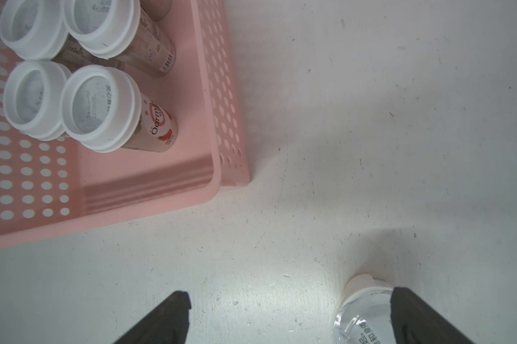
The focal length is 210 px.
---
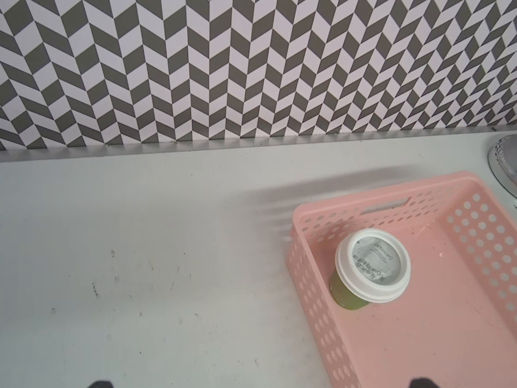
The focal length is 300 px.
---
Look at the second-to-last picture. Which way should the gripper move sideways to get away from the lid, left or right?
Right.
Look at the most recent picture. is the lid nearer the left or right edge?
Right.
